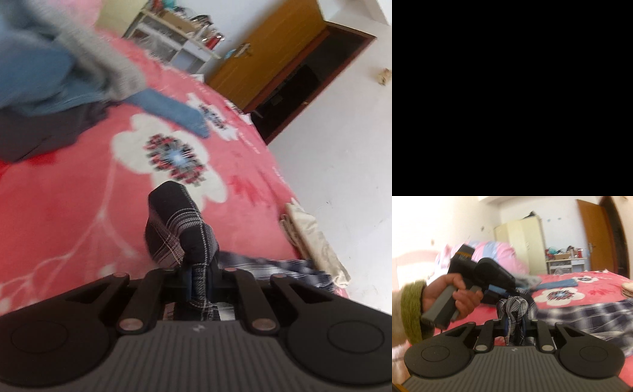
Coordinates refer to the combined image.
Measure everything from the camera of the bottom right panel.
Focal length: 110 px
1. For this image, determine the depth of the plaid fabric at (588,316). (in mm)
Roughly 213 millimeters.
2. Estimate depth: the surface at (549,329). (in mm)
It's 83 millimeters away.
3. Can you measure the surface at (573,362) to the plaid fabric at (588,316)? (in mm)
Just about 222 millimeters.
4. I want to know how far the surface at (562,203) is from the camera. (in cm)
Estimated at 190.4 centimeters.
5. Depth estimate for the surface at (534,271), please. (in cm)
About 223.7 centimeters from the camera.
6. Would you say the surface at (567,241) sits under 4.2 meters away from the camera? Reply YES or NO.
YES
